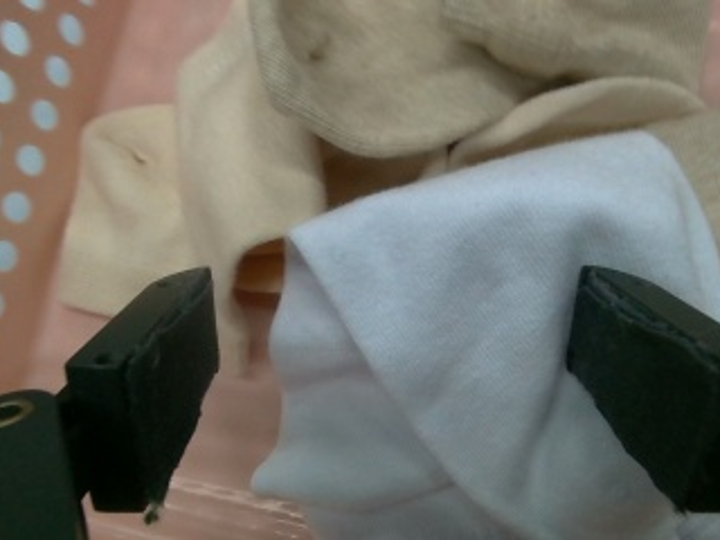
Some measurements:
Prompt: I need to know which is nearer the camera, the spot at x=403, y=291 or the spot at x=583, y=102.
Response: The spot at x=403, y=291 is nearer.

Prompt: What's the camera's distance to the spot at x=426, y=367 in centimetres?
Response: Approximately 9 cm.

Prompt: Which is the more distant of the spot at x=347, y=61 and the spot at x=113, y=34?
Response: I think the spot at x=113, y=34.

Prompt: So how far away from us is the spot at x=653, y=183 in this picture in centimetres?
Response: Approximately 9 cm.

